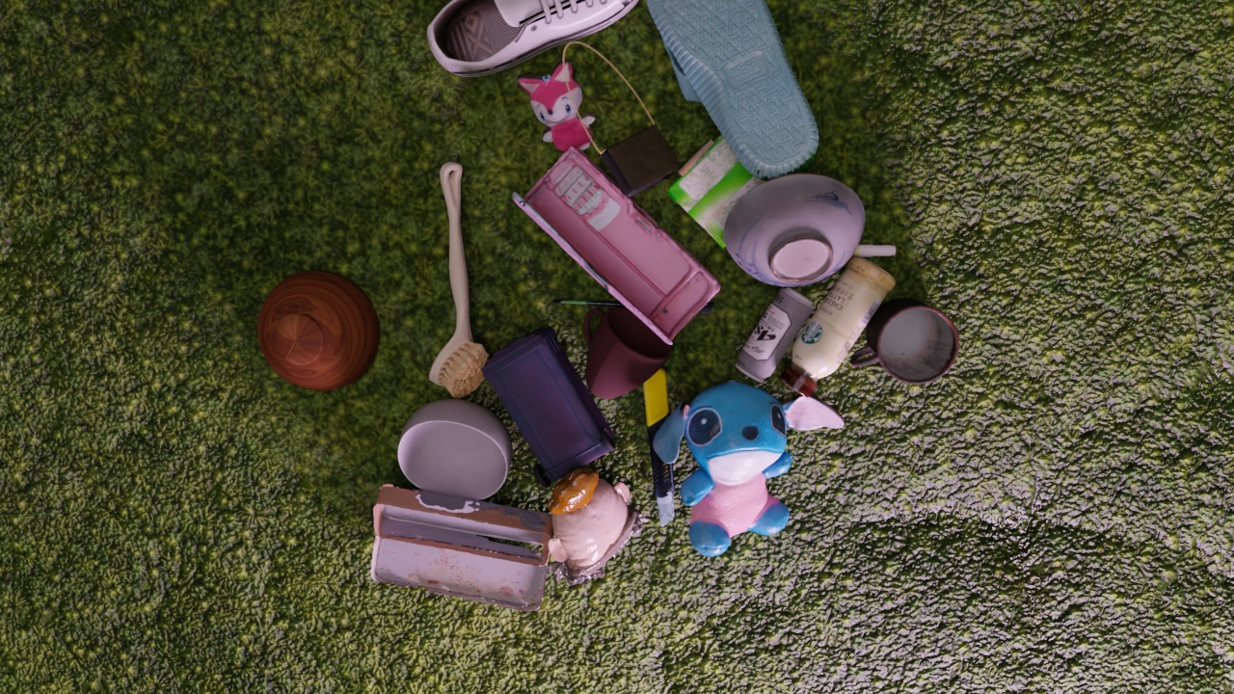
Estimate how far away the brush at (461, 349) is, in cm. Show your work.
Edge pixels: (461, 165), (449, 393)
Real size parallel to the image plane ~ 26.4 cm
Size in the image = sqrt((461 - 449)**2 + (393 - 165)**2) = 228 px
Focal length ~ 880 px
Depth = focal length * real size / size in the image = 880 * 26.4 / 228 = 101.9 cm
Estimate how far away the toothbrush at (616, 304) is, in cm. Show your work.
Edge pixels: (553, 303), (714, 307)
Real size parallel to the image plane ~ 18.7 cm
Size in the image = sqrt((714 - 553)**2 + (307 - 303)**2) = 161 px
Depth = focal length * real size / size in the image = 880 * 18.7 / 161 = 102.2 cm
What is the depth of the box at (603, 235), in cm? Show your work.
Edge pixels: (544, 174), (696, 315)
Real size parallel to the image plane ~ 22.3 cm
Size in the image = sqrt((696 - 544)**2 + (315 - 174)**2) = 207 px
Depth = focal length * real size / size in the image = 880 * 22.3 / 207 = 94.8 cm
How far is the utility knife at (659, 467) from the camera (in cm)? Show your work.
Edge pixels: (654, 374), (668, 523)
Real size parallel to the image plane ~ 17.7 cm
Size in the image = sqrt((668 - 654)**2 + (523 - 374)**2) = 150 px
Depth = focal length * real size / size in the image = 880 * 17.7 / 150 = 103.8 cm
